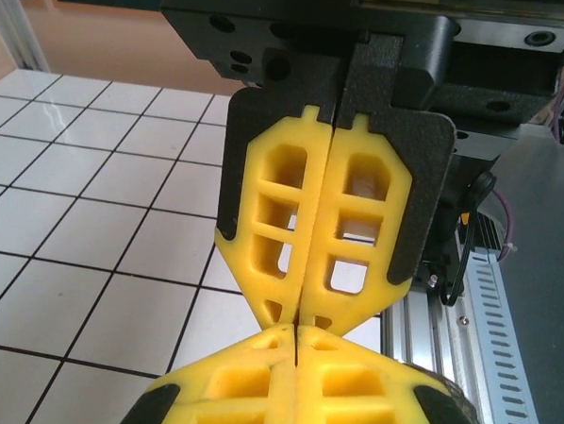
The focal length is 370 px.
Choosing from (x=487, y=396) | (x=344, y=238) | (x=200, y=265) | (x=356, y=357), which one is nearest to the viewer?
(x=356, y=357)

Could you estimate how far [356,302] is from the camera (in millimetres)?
92

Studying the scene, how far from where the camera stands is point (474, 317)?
15.61 inches

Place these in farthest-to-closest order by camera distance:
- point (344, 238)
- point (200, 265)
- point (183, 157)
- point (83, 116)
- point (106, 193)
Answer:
point (83, 116)
point (183, 157)
point (106, 193)
point (200, 265)
point (344, 238)

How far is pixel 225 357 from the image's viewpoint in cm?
7.4

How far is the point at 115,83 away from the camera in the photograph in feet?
2.297

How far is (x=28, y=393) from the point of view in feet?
1.092

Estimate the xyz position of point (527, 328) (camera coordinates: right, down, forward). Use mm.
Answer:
(262, 124, 391)

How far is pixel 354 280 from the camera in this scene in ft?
1.412

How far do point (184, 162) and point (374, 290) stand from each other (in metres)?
0.500

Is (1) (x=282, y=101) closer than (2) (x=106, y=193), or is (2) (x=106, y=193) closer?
(1) (x=282, y=101)

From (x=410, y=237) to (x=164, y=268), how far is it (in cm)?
38.3

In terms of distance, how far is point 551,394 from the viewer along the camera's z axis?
0.347 meters

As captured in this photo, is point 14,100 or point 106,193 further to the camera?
point 14,100

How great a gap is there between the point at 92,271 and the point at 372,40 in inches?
16.71

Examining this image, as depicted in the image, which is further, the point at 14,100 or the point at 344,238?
the point at 14,100

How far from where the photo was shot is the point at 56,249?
0.439 m

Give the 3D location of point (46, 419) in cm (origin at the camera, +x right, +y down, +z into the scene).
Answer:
(-20.1, 17.7, 32.0)

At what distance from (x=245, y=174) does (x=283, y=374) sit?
0.156ft

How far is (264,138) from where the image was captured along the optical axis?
0.299 feet

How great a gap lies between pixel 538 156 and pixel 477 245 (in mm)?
248

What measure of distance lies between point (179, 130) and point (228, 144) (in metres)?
0.547

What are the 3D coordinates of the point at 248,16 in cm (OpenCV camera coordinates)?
(-0.8, -4.7, 8.8)
